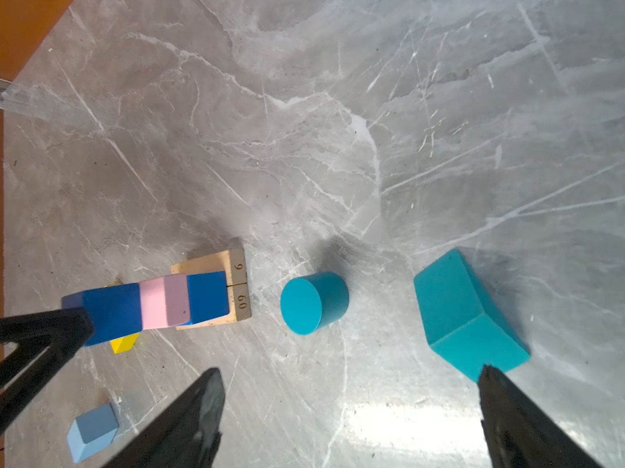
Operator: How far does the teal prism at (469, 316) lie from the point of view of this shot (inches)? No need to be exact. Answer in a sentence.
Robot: Looking through the camera, the teal prism at (469, 316) is about 5 in away.
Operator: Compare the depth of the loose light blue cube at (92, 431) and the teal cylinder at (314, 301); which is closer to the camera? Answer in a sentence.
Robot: Between the loose light blue cube at (92, 431) and the teal cylinder at (314, 301), the lens is nearest to the teal cylinder.
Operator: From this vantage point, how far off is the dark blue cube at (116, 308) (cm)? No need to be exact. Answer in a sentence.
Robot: The distance between the lens and the dark blue cube at (116, 308) is 18 cm.
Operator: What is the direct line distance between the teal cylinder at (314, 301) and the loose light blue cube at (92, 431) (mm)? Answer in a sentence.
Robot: The teal cylinder at (314, 301) and the loose light blue cube at (92, 431) are 320 mm apart.
